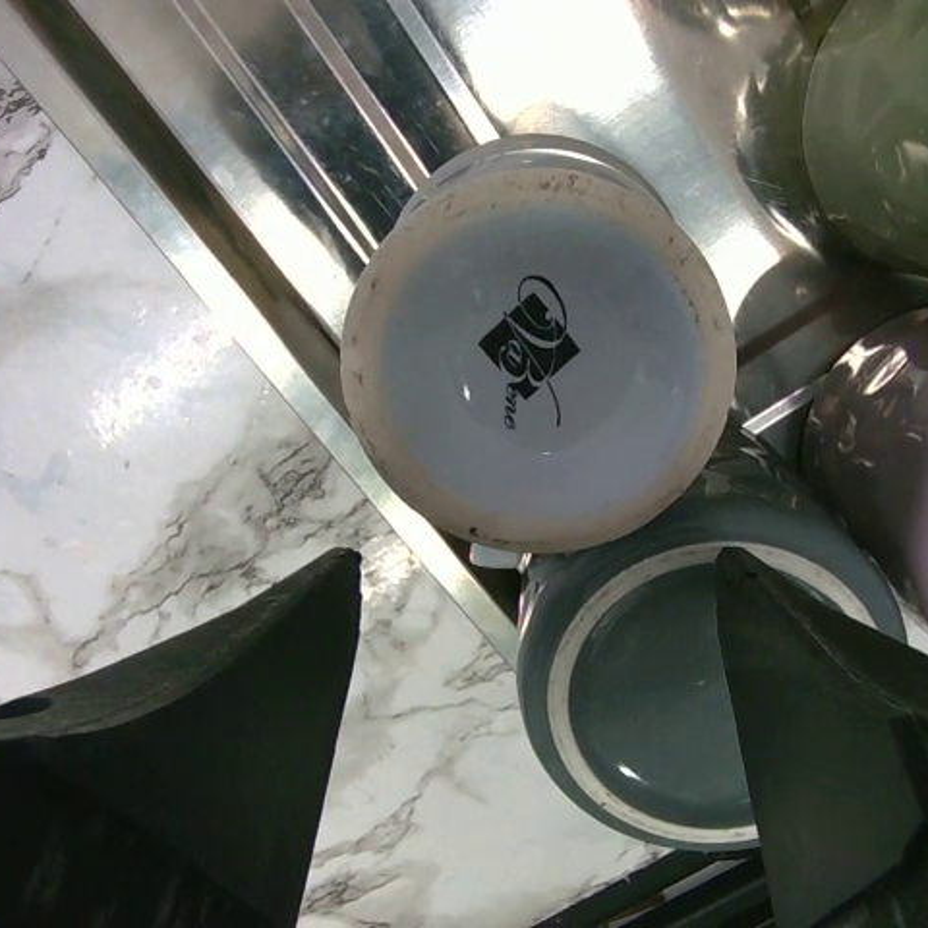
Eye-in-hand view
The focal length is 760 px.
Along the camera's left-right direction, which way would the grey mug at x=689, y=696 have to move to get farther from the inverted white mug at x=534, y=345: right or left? right
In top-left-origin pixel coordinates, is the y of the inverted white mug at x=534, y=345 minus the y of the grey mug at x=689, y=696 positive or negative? negative
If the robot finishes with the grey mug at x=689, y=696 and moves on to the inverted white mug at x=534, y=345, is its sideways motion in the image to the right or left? left
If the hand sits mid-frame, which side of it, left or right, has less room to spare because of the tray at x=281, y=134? left
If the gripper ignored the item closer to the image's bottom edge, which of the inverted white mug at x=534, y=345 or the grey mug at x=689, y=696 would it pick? the inverted white mug
